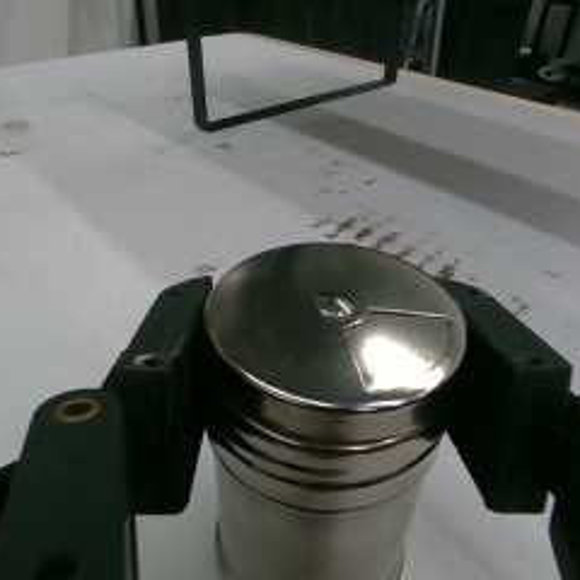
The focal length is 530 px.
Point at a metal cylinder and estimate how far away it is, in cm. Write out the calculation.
Position in the image: (337, 327)
Opposite edges: (213, 412), (441, 412)
Apparent size = 441 − 213 = 228 px
Physical size ≈ 3.2 cm
Depth = focal length × physical size ÷ apparent size = 530 × 3.2 ÷ 228 = 7.4 cm
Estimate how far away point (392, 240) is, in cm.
25.2
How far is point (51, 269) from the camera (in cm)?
22.9
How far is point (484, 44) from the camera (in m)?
2.134
